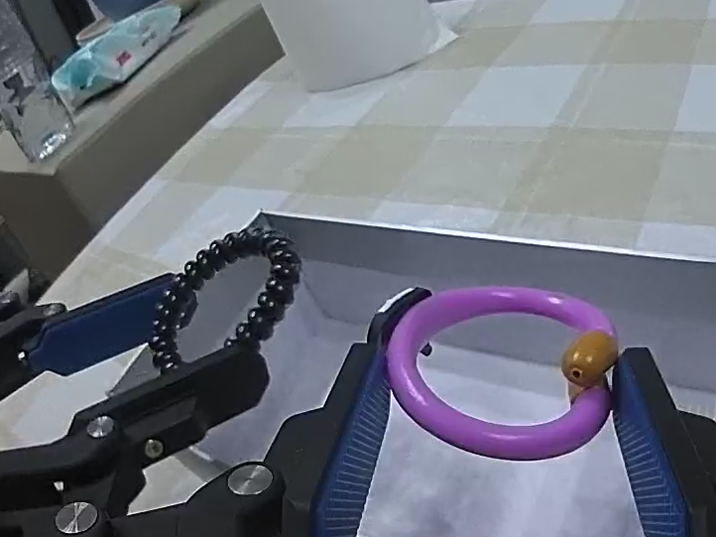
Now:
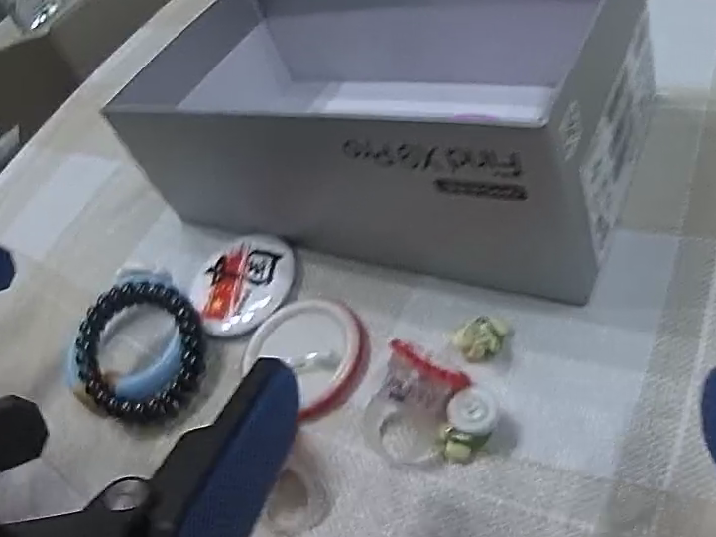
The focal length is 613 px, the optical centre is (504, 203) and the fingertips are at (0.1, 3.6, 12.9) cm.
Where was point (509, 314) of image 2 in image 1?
out of view
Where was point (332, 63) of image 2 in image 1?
[376, 315]
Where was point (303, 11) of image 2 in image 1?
[345, 262]
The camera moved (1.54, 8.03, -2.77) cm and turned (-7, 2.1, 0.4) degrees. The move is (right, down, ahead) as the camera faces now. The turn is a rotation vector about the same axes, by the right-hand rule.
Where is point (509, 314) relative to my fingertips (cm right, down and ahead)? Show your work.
In image 1: out of view, so can't triangulate
Estimated depth ≈ 17.2 cm
Right of the camera = (x - centre x) × depth / focal length = (509 - 504) × 17.2 / 613 = 0.1 cm
Down from the camera = (y - centre y) × depth / focal length = (314 - 203) × 17.2 / 613 = 3.1 cm
Offset = (right, down, depth) - fingertips = (0.1, 3.1, 17.2) - (0.1, 3.6, 12.9) = (0.0, -0.5, 4.3) cm
Between the fingers? no
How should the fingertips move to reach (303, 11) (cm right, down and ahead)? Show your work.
In image 1: (345, 262)
Lens distortion: too large to triangulate
Estimated depth ≈ 25.4 cm
Right of the camera ≈ -9.0 cm
Down from the camera ≈ -8.6 cm
Offset = (right, down, depth) - fingertips = (-9.0, -8.6, 25.4) - (0.1, 3.6, 12.9) = (-9.1, -12.2, 12.5) cm
Between the fingers? no
